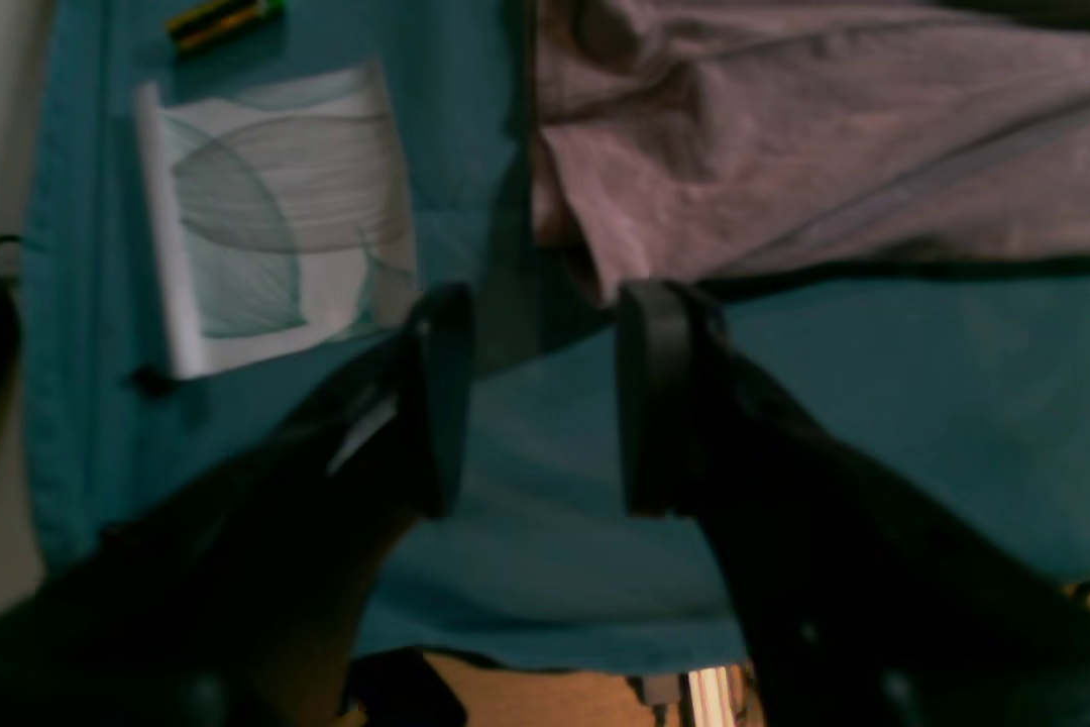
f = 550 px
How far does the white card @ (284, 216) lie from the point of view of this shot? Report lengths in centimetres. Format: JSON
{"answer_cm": 24.0}
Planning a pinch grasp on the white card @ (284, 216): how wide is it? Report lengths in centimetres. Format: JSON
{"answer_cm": 11.2}
